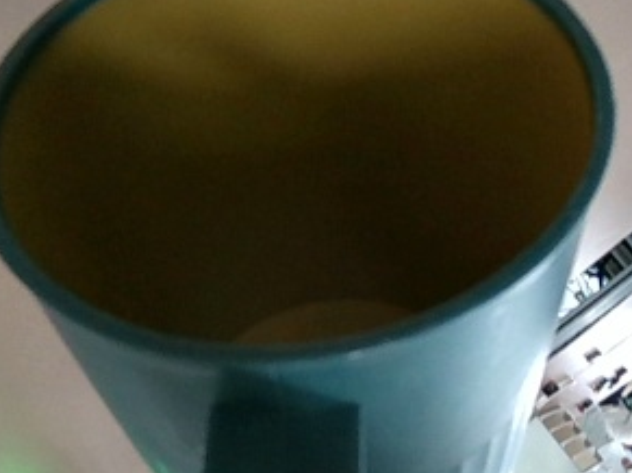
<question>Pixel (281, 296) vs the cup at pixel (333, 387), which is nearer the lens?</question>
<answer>The cup at pixel (333, 387)</answer>
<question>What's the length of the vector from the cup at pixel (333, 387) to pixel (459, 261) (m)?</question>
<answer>Roughly 0.08 meters</answer>
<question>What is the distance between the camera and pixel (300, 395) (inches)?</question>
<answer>Roughly 4 inches</answer>
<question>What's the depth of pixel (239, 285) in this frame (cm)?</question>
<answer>Roughly 18 centimeters</answer>
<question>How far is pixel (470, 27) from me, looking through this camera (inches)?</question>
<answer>Roughly 5 inches</answer>
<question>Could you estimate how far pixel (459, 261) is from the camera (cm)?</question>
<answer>Roughly 17 centimeters</answer>
